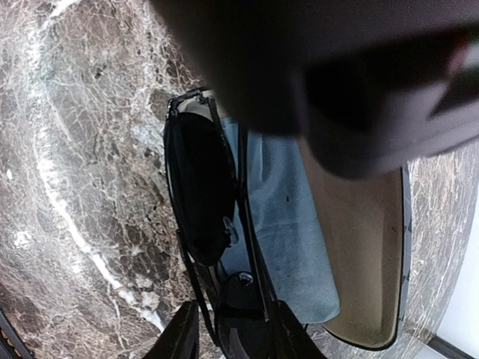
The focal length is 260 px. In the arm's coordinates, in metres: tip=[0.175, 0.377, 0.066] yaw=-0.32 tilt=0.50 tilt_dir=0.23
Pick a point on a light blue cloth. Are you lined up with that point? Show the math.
Light blue cloth: pixel (283, 211)
Going straight down, the gripper lands at: (210, 279)
Gap right in the picture ~ 0.041 m
Gap up in the picture ~ 0.028 m
Picture right, in the arm's axes = (cos(yaw), sin(yaw)) = (cos(-0.32), sin(-0.32)) = (0.949, -0.315)
Picture up, in the arm's axes = (-sin(yaw), cos(yaw)) = (0.315, 0.949)
Move = gap right * picture right + gap up * picture up = 0.041 * (0.949, -0.315) + 0.028 * (0.315, 0.949) = (0.048, 0.014) m
Goal = tip + move = (0.175, 0.377) + (0.048, 0.014) = (0.223, 0.391) m
Length of the move = sqrt(0.048**2 + 0.014**2) = 0.050 m
Lined up (within 0.02 m)? 0.050 >= 0.02, so no
